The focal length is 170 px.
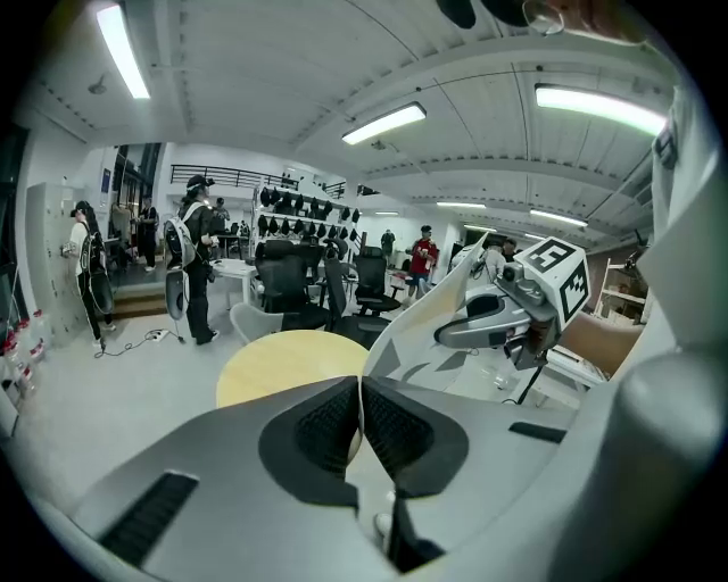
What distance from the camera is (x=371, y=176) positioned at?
3787 mm

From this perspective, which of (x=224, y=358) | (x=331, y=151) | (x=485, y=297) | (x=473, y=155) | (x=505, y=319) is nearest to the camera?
(x=505, y=319)

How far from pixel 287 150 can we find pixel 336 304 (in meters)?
3.388

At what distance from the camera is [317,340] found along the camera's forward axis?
2.535 feet

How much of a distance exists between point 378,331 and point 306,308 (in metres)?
0.937

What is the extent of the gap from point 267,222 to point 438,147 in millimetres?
3010

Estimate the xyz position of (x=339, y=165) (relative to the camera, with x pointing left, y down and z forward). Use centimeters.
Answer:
(52.0, -293.1, 344.5)

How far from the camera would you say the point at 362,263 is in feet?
8.003

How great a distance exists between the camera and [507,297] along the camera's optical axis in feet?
0.557

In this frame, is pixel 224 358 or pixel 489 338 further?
pixel 224 358

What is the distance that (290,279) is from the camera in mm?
1766

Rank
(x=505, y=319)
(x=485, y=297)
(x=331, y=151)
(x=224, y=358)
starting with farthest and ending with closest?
(x=331, y=151) → (x=224, y=358) → (x=485, y=297) → (x=505, y=319)

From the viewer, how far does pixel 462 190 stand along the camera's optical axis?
11.977 ft

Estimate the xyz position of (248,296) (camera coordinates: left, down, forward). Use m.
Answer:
(1.177, 0.049, 1.596)

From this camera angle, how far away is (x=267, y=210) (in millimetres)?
2386

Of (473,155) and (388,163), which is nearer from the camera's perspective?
(473,155)

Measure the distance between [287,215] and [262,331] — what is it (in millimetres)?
2262

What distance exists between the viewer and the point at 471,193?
3701mm

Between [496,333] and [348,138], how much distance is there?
105.96 inches

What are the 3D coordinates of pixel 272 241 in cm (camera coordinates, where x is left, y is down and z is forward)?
(92.3, -51.6, 162.0)

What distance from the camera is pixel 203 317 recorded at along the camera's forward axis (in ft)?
4.547

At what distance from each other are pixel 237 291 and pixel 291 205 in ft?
6.419

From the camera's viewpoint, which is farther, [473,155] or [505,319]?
[473,155]
